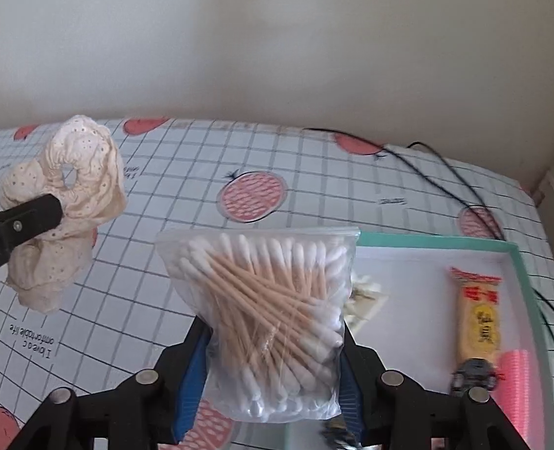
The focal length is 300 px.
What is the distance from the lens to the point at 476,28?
26.0cm

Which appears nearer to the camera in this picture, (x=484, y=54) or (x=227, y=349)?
(x=227, y=349)

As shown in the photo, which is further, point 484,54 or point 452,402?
point 484,54

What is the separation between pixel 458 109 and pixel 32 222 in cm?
48.0

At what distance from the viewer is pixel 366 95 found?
381 mm

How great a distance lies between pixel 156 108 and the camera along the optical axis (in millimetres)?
449

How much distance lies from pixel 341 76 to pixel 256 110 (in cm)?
13.8

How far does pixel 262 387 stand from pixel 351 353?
0.031 m

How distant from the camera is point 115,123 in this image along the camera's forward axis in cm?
38.5

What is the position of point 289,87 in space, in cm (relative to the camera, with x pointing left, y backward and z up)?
(-1.9, -39.6, 19.4)

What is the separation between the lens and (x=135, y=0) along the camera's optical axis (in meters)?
0.305

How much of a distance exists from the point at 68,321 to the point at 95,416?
20.6cm

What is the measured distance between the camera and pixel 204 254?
11.2 cm

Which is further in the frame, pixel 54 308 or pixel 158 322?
pixel 158 322

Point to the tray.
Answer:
(526, 283)

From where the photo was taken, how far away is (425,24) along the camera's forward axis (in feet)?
0.927

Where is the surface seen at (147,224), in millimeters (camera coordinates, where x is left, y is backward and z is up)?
(126, -275, 2)

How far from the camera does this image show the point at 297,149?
34.4cm
